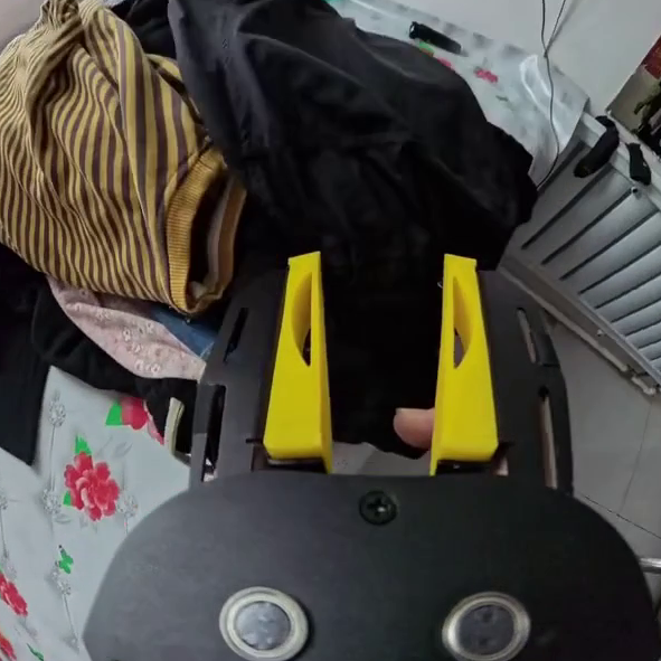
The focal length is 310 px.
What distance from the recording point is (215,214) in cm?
26.0

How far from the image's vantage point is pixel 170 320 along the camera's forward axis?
292 mm

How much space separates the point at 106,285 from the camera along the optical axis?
0.278 meters

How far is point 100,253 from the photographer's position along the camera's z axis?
10.45 inches
